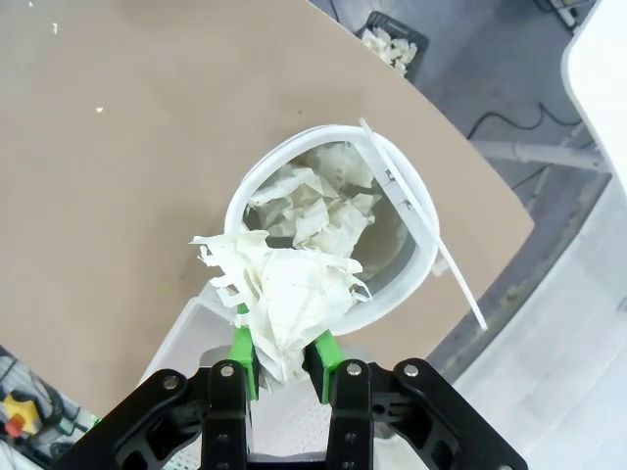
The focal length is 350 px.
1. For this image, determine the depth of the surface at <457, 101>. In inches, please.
46.6
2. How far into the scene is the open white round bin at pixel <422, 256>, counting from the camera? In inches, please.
9.5
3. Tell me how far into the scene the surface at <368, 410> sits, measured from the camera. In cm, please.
8.5
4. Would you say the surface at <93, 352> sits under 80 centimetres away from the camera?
yes
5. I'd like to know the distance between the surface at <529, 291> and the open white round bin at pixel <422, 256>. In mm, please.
1518
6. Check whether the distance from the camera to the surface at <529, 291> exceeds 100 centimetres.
yes
